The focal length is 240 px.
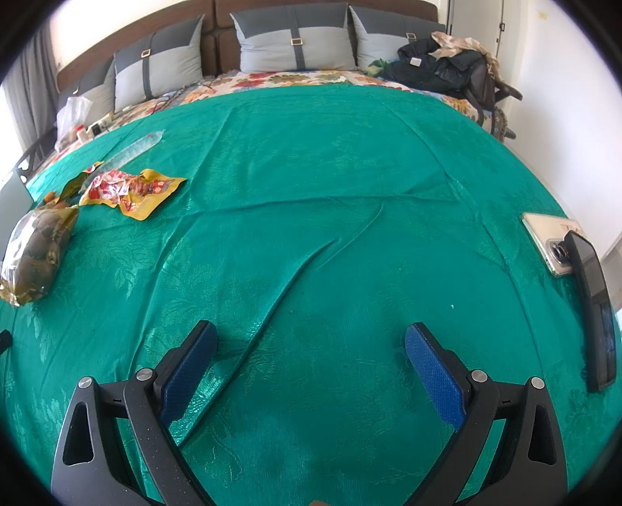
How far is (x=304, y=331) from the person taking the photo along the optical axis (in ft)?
0.38

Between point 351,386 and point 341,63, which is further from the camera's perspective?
point 341,63

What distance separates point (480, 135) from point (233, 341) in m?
0.44

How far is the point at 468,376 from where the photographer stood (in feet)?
0.21

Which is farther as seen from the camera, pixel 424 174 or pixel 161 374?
pixel 424 174

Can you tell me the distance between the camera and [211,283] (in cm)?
13.2

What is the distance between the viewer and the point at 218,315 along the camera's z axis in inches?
4.73

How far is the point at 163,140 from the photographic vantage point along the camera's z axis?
267mm

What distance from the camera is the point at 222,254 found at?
14.4 centimetres

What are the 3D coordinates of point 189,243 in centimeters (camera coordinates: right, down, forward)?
(-8.0, -1.1, 15.0)

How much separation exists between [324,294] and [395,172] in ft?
0.44

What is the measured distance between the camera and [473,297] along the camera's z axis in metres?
0.12

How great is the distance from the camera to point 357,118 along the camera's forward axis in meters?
0.27

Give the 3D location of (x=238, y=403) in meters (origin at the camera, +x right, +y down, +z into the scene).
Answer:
(-0.032, 0.067, 0.093)

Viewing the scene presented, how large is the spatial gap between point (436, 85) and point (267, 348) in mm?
1117

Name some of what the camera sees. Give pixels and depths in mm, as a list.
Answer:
- red-yellow packet (132, 191): 166 mm

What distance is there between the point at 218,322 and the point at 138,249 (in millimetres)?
96

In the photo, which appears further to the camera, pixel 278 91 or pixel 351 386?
pixel 278 91
